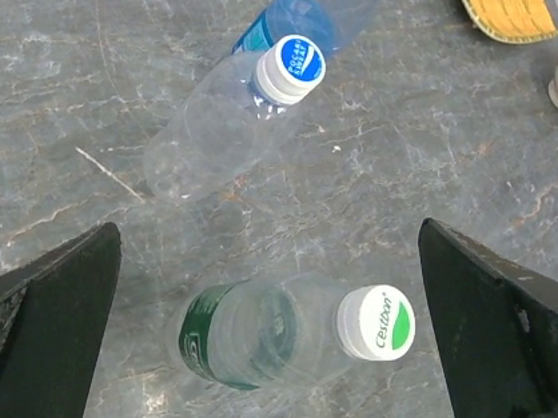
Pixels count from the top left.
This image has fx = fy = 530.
[request] If you cropped rows off the bottom of the photo one at a time, which of the very short bottle seen at <295, 331> or the blue-labelled bottle seen at <327, 3> would disappear first?
A: the blue-labelled bottle
B: the very short bottle
[reply] B
[request] Which of the very short bottle seen at <295, 331> or the blue-labelled bottle seen at <327, 3> has the larger y coordinate if y increases downward in the image?
A: the blue-labelled bottle
B: the very short bottle
[reply] B
